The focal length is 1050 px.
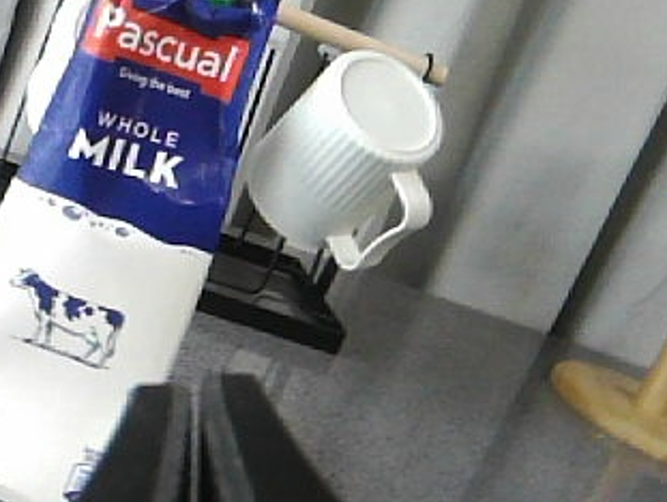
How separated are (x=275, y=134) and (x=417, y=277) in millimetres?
291

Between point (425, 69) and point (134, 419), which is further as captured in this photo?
point (425, 69)

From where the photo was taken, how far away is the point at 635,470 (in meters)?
0.67

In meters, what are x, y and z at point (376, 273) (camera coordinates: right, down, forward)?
(0.034, 0.018, 0.860)

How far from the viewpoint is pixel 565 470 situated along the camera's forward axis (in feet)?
2.01

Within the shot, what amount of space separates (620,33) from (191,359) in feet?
1.48

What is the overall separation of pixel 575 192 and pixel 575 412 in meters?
0.20

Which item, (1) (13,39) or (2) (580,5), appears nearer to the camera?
(1) (13,39)

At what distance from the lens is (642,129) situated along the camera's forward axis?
0.83 meters

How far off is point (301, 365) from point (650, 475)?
0.23 m

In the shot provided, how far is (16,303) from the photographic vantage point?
0.32 metres

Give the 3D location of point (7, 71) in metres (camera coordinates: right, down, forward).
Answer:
(-0.229, -0.126, 0.721)

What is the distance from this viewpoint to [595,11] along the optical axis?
0.80m

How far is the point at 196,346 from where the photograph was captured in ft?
1.79

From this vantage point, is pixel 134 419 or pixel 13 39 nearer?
pixel 134 419

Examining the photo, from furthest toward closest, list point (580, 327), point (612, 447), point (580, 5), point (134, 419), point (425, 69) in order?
point (580, 327)
point (580, 5)
point (612, 447)
point (425, 69)
point (134, 419)

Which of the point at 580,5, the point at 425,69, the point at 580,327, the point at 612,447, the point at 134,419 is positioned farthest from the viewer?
the point at 580,327

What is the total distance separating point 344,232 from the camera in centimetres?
61.5

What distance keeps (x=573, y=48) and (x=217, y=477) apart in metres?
0.76

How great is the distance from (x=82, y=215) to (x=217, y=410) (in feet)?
0.72

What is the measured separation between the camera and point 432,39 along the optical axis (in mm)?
795

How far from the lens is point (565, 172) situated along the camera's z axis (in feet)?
2.77

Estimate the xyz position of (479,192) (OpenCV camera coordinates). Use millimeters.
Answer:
(114, -47, 848)
